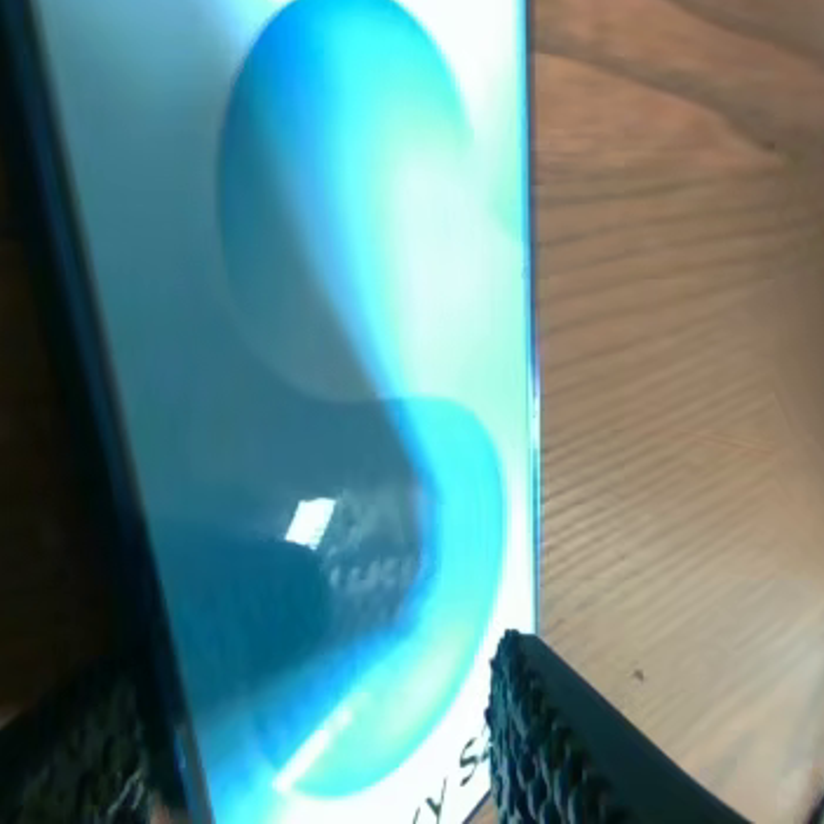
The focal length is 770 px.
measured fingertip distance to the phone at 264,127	0.064 m
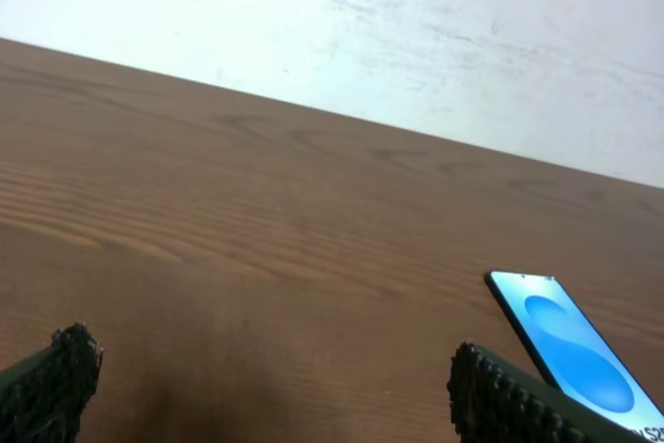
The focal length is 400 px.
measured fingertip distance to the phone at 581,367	0.317 m
